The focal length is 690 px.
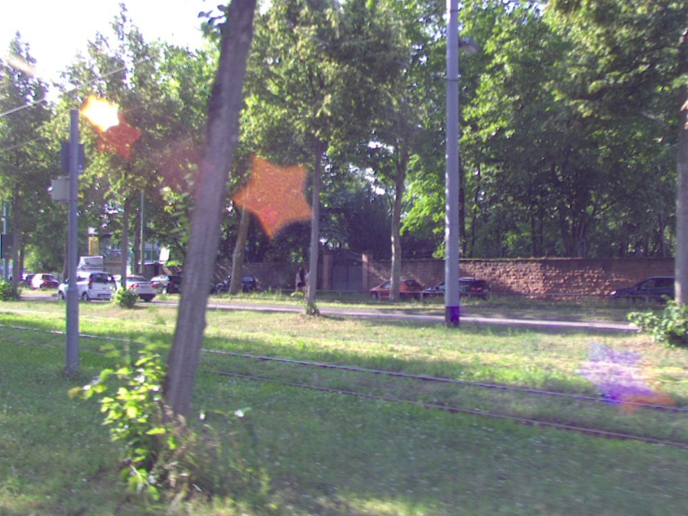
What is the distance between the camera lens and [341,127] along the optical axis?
18289 mm

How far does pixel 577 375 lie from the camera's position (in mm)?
8794

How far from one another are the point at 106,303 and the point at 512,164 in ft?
67.1

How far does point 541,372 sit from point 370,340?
20.5 feet

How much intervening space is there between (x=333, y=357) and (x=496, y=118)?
51.3 ft

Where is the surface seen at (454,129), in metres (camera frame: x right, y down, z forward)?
(5.44, -6.15, 33.84)

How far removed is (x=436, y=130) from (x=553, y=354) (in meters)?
22.4

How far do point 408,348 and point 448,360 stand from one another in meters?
2.09

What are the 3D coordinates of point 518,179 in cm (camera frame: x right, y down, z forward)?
(1070, -468, 4209)

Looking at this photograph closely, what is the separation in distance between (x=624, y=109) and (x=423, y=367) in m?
6.70

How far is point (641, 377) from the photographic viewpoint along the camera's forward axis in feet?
29.3

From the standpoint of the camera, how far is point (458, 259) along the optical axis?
52.3ft

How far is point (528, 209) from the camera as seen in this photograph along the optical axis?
38342mm

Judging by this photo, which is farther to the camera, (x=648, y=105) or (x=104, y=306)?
(x=104, y=306)

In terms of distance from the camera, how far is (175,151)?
24050 millimetres

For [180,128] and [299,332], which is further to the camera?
[180,128]

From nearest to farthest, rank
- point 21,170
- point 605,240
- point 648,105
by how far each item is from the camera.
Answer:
point 648,105 < point 21,170 < point 605,240

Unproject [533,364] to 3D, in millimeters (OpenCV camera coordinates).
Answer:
(2788, 1514, 10104)

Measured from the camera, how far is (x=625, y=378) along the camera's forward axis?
350 inches

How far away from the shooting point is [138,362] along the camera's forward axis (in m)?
11.4

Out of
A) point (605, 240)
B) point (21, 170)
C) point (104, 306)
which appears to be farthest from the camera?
point (605, 240)

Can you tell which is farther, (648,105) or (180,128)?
(180,128)

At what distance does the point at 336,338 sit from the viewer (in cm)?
1527
